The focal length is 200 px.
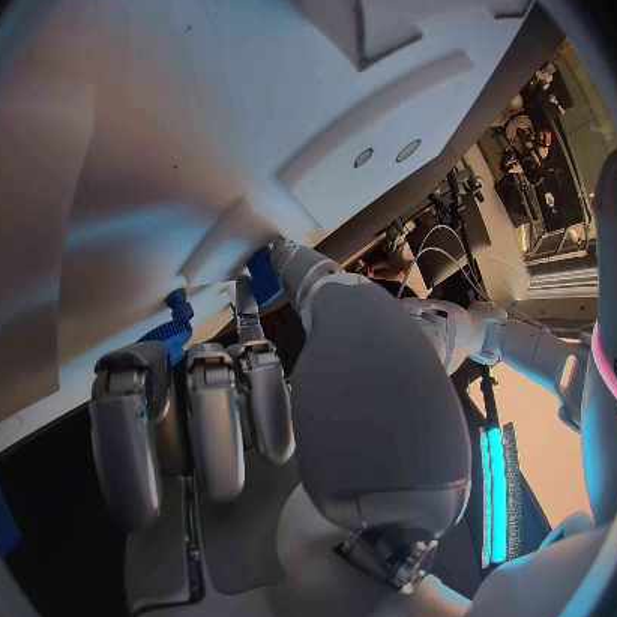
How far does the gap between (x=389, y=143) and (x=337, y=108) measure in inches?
1.93

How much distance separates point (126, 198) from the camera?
0.042 m

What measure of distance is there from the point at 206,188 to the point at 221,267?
0.057 meters

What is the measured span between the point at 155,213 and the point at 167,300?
0.068 metres

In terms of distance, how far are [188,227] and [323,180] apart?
0.225 feet

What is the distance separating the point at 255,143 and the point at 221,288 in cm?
12.5

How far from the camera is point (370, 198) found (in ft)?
0.601

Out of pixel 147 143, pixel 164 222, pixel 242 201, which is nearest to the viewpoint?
pixel 147 143

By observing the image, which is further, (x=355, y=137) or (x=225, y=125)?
(x=355, y=137)

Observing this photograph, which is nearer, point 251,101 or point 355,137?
point 251,101

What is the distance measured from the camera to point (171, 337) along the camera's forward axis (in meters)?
0.132

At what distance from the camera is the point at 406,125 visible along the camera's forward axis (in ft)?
0.287

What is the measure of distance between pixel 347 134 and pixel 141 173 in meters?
0.079

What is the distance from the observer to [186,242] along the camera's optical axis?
8.1cm

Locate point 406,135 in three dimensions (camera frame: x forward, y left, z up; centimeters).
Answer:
(10.0, -6.0, 8.4)

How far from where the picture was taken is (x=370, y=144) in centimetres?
9.0

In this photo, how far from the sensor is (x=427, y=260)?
125.3 centimetres

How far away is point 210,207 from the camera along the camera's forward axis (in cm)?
7.5

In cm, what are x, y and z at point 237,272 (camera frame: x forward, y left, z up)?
(14.3, 5.2, 2.2)

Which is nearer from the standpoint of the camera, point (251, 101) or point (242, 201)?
point (251, 101)

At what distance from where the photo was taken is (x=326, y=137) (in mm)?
77

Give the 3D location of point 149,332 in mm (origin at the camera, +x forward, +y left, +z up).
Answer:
(122, 119, -13)

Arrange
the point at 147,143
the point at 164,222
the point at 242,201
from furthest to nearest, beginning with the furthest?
1. the point at 242,201
2. the point at 164,222
3. the point at 147,143
